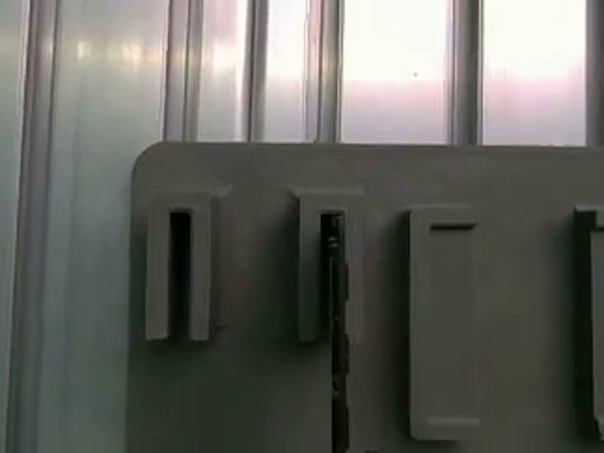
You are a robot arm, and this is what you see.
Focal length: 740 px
**Next, the distance between the spot at (474, 373) and the spot at (586, 360).
(1) 1.4 cm
(2) 0.3 cm
(3) 3.1 cm
(4) 0.6 cm**
(3) 3.1 cm

**Checking: how far is the spot at (138, 90) from the spot at (90, 32)?
(1) 1.1 cm
(2) 2.1 cm**
(2) 2.1 cm

**If I'm looking through this camera, how far away is the spot at (558, 142)?
(1) 20.8 cm
(2) 30.7 cm
(3) 45.2 cm**
(1) 20.8 cm

**Is the spot at (90, 32) less than 12 cm from the camera?
(1) No
(2) Yes**
(1) No

**Range to the spot at (474, 373)?
(1) 27.5 cm
(2) 39.2 cm
(3) 19.3 cm**
(3) 19.3 cm

**How far is it from the spot at (459, 133) over to the spot at (558, 142)?**
2.8 cm

**Please report the distance between the lens and the spot at (586, 360).
(1) 19.7 cm
(2) 31.3 cm**
(1) 19.7 cm

